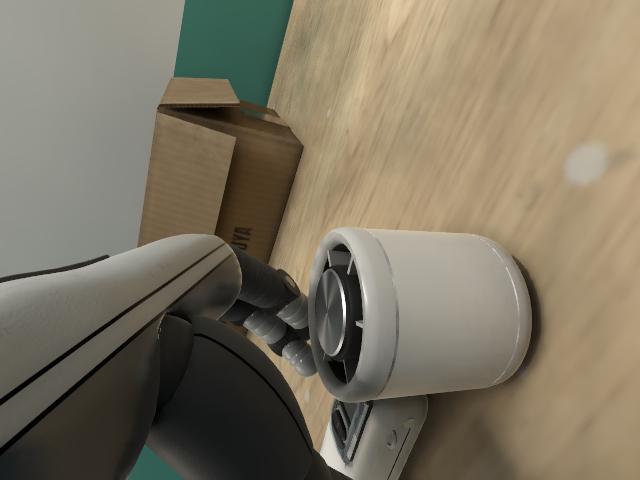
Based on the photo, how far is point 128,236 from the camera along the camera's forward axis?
0.66 metres

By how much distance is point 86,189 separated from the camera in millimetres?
603

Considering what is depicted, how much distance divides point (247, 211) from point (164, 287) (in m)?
0.33

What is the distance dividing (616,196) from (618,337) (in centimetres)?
4.1

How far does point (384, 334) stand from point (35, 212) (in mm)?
677

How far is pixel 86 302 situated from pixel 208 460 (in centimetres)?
3.9

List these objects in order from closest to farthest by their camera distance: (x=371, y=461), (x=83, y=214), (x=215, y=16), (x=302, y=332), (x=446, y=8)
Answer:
1. (x=371, y=461)
2. (x=302, y=332)
3. (x=446, y=8)
4. (x=215, y=16)
5. (x=83, y=214)

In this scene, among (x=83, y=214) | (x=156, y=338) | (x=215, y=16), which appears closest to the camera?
(x=156, y=338)

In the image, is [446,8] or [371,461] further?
[446,8]

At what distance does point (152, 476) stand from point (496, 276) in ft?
2.54

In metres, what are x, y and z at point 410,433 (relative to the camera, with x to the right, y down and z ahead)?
(0.035, 0.074, 0.149)

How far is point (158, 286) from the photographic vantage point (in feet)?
0.28

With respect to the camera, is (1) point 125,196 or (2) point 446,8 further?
(1) point 125,196

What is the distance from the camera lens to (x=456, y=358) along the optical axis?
0.12 m

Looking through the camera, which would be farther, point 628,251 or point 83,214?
point 83,214

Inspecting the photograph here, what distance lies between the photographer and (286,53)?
0.54m

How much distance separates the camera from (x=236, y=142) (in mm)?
376

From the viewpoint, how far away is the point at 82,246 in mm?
644

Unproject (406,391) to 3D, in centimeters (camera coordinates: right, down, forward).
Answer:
(2.7, 4.7, 12.0)

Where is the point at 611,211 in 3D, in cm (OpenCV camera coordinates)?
(8.6, -0.8, 11.4)

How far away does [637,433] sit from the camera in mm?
100

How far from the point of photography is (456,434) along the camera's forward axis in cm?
15.5

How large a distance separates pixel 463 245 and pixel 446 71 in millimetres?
112
